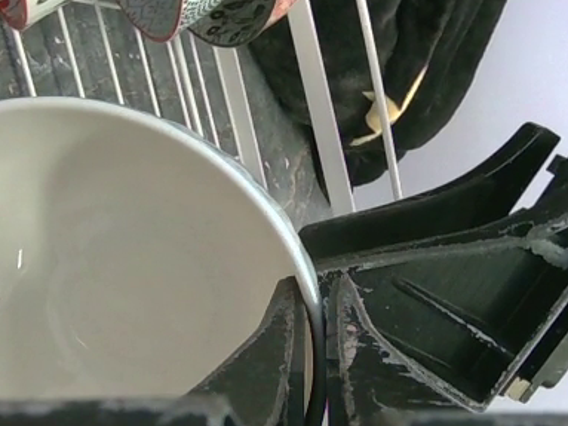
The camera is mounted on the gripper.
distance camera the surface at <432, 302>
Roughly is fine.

20 cm

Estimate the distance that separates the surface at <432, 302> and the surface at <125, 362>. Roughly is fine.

10 cm

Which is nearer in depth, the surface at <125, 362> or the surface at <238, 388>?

the surface at <238, 388>

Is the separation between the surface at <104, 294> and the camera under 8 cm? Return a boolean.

false

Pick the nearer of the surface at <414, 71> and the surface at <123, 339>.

the surface at <123, 339>

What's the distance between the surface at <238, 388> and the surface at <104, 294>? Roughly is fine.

10 cm

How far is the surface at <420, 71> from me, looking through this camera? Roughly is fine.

48 cm

